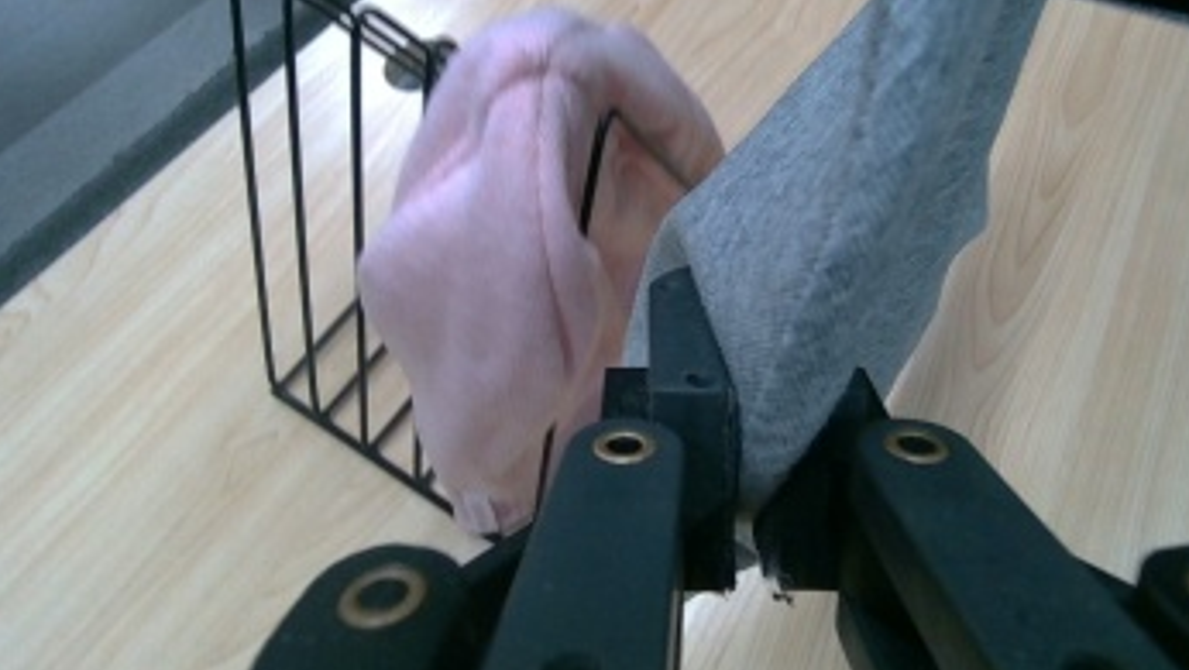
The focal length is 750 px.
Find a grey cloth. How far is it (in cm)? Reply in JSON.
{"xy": [819, 231], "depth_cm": 8.1}
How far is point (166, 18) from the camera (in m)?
1.456
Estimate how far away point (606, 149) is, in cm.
21.4
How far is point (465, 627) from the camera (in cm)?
5.9
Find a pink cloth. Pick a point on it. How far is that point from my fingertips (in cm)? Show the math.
Where the fingertips would meet: at (714, 334), depth ~ 11.4 cm
Pink cloth: at (496, 293), depth ~ 20.2 cm
Forward = object depth - fingertip depth = 20.2 - 11.4 = 8.8 cm
Right of the fingertips ~ -5.1 cm
Down from the fingertips ~ -0.5 cm
Total distance = sqrt(forward**2 + right**2 + down**2) = sqrt(8.8**2 + (-5.1)**2 + (-0.5)**2) = 10.2 cm
